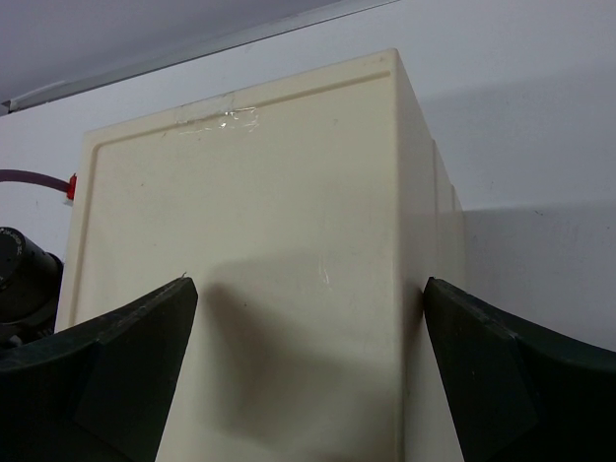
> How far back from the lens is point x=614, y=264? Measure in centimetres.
Around 28.8 centimetres.
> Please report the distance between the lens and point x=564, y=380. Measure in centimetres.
Around 6.5 centimetres.
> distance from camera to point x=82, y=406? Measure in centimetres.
Around 7.7 centimetres.
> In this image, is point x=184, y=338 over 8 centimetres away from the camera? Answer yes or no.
Yes.
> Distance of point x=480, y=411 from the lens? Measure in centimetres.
Around 9.7 centimetres.
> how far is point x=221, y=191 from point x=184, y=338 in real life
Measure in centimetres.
Around 6.0 centimetres.
